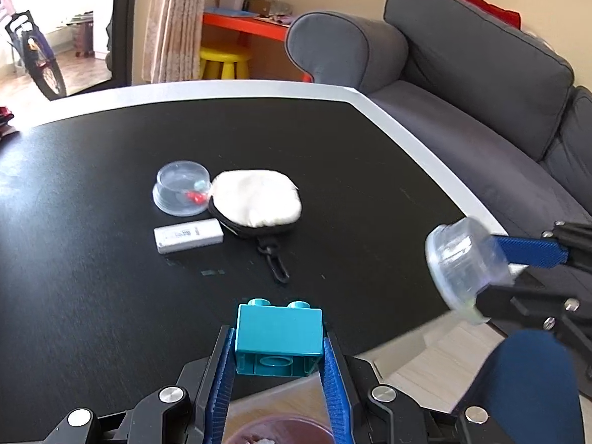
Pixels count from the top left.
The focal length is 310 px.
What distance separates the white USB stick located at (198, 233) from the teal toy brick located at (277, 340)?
17.1 centimeters.
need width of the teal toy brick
3.1 centimeters.
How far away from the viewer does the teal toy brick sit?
10.6 centimeters.
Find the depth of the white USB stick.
25.5 centimeters.
